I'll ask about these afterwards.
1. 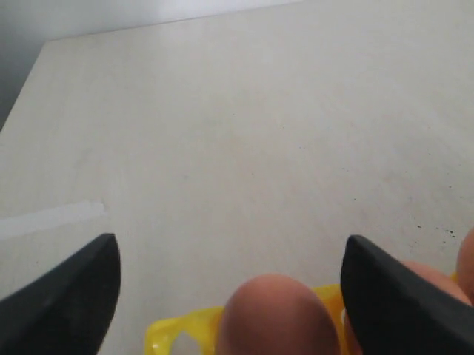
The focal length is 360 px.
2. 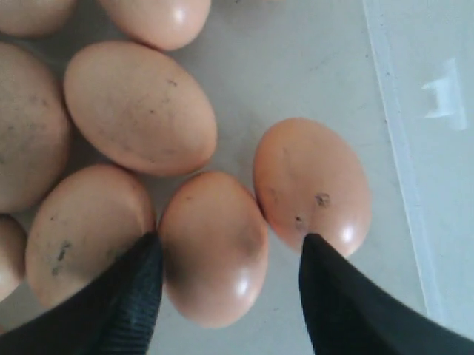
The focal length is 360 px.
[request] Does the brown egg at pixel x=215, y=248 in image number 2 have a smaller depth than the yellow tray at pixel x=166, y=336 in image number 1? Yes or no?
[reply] yes
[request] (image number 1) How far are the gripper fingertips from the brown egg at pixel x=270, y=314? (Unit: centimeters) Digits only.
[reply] 2
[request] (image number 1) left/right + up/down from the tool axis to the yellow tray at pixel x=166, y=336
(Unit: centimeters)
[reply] left: 3, then down: 5
